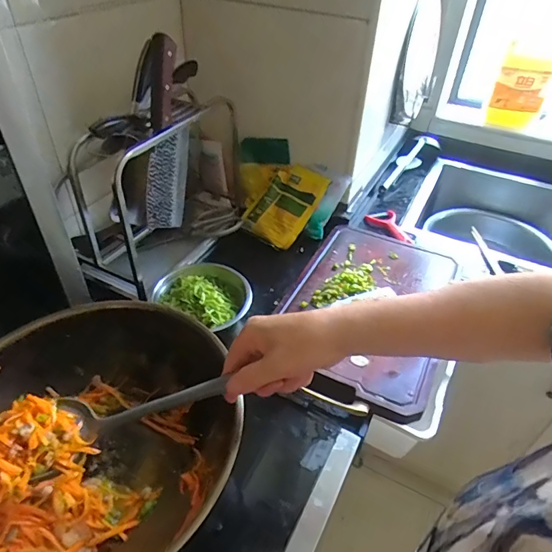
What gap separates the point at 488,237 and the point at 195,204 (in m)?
0.82

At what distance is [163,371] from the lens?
21.58 inches

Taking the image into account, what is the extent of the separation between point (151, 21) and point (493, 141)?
0.98m

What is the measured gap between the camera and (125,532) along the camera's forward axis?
0.43 meters

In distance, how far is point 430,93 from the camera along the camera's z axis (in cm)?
114.8

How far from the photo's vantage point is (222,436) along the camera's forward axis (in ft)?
1.56

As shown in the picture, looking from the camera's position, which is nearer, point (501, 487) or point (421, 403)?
point (501, 487)

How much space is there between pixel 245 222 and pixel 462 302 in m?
0.60

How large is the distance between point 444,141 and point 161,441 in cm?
119.5

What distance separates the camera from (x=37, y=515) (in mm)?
411

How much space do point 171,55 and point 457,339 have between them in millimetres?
536

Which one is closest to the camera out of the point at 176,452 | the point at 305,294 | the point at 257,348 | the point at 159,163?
the point at 257,348

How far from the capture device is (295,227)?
87.4 cm

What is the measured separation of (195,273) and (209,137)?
0.985ft

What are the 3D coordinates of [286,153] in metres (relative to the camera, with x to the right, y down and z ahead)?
(0.023, -0.271, 0.947)

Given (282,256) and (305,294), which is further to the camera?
(282,256)

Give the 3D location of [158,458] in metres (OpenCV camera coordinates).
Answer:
(-0.133, 0.207, 0.488)

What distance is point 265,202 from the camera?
0.92 m

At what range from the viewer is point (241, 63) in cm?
94.5

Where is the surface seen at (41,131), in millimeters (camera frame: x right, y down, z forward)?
(-367, -227, 673)

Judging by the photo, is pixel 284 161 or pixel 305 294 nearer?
pixel 305 294

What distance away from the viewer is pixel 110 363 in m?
0.56

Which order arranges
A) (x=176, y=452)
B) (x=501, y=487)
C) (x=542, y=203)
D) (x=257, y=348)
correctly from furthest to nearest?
(x=542, y=203)
(x=176, y=452)
(x=257, y=348)
(x=501, y=487)
